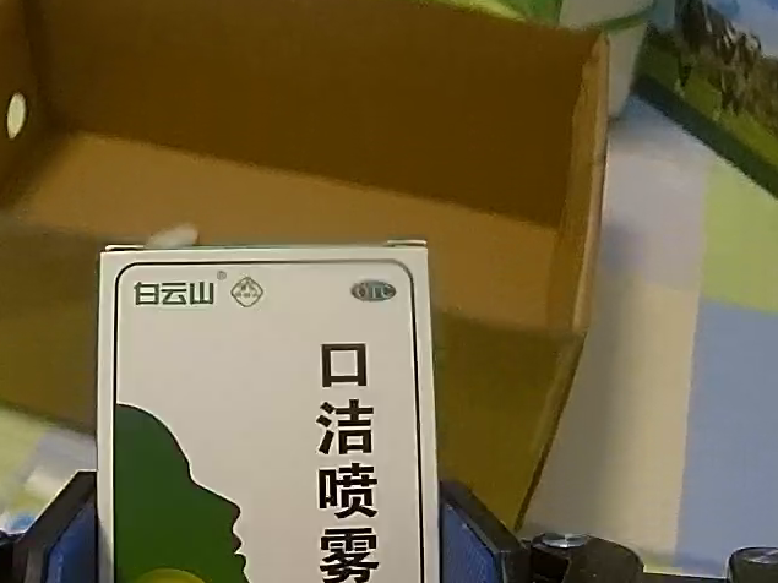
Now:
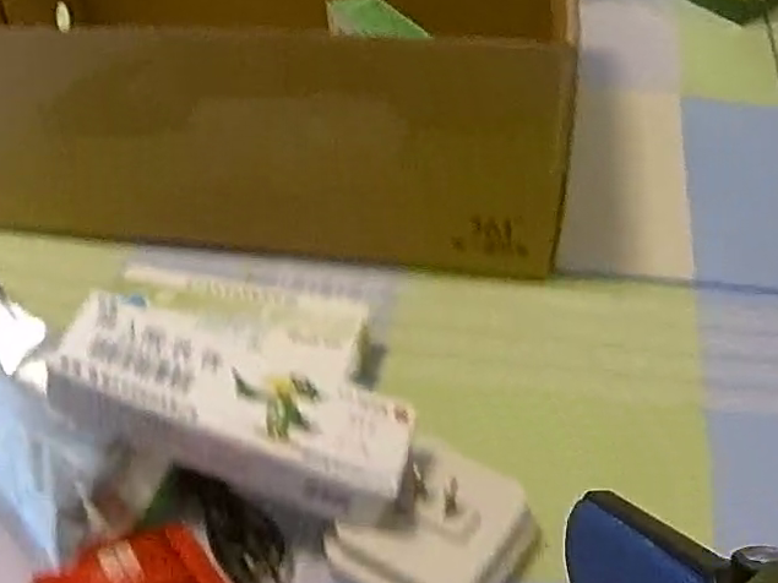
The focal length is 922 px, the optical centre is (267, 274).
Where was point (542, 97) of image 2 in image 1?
[528, 382]
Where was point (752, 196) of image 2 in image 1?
[759, 442]
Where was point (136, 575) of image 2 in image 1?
out of view
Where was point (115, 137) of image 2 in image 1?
[27, 326]
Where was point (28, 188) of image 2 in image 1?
out of view
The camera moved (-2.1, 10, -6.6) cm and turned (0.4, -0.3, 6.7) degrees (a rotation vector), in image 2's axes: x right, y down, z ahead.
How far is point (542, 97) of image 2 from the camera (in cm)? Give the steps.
Match in image 1: (528, 382)
Lens distortion: too large to triangulate
Depth ≈ 36.3 cm
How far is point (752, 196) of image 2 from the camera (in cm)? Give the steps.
Match in image 1: (759, 442)
Lens distortion: too large to triangulate
Depth ≈ 46.6 cm
